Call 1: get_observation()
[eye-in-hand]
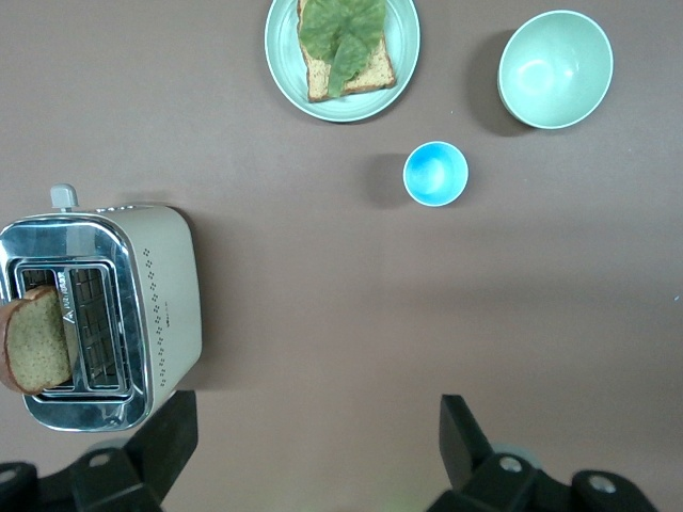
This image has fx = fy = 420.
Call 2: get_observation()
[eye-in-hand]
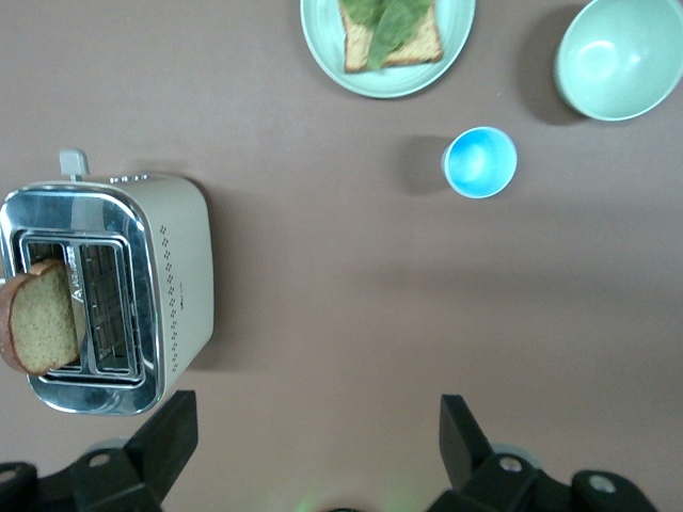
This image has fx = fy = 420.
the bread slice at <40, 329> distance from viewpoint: 39.1 cm.
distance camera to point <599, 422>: 61.9 cm.
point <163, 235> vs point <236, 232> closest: Point <163, 235>.
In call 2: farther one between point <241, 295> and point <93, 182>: Point <241, 295>.
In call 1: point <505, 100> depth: 50.5 cm.
